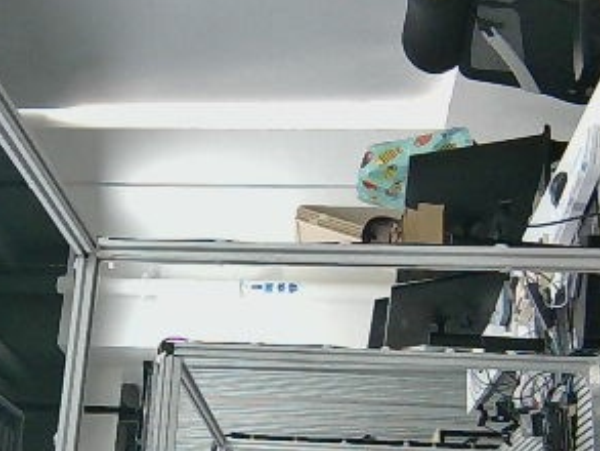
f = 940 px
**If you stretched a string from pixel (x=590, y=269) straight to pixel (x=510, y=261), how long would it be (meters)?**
approx 0.12 m

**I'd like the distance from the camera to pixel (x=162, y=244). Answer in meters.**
Its depth is about 1.55 m.

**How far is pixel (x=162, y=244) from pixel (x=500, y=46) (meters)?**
About 1.97 m.

